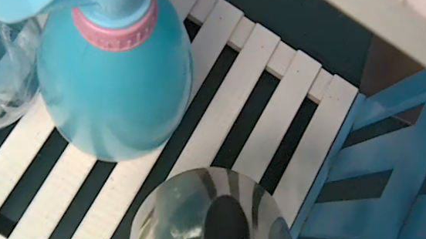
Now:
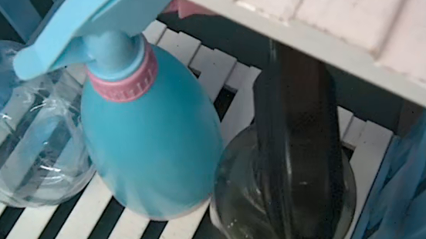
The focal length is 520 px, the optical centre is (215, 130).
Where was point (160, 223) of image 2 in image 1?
[108, 164]
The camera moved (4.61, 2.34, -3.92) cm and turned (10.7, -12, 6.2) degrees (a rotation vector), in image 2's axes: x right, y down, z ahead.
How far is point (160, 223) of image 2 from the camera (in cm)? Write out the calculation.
In image 1: (108, 164)
Lens distortion: small, but non-square pixels can throw off triangulation
Depth by eye ≈ 37.1 cm
